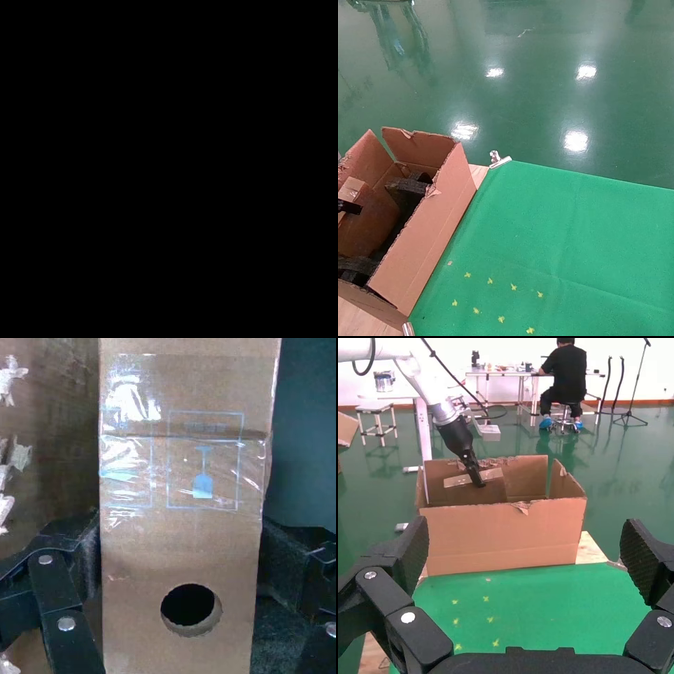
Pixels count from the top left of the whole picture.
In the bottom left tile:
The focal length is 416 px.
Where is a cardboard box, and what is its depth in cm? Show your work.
Location: (183, 453)
Endpoints: (100, 506), (261, 510)
Size in pixels = √((261 − 100)² + (510 − 506)²) = 161 px
Real size ≈ 5.5 cm
Depth = focal length × real size ÷ size in pixels = 416 × 5.5 ÷ 161 = 14.2 cm
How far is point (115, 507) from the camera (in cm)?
14.2
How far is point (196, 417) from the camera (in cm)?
13.5
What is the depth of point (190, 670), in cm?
14.7
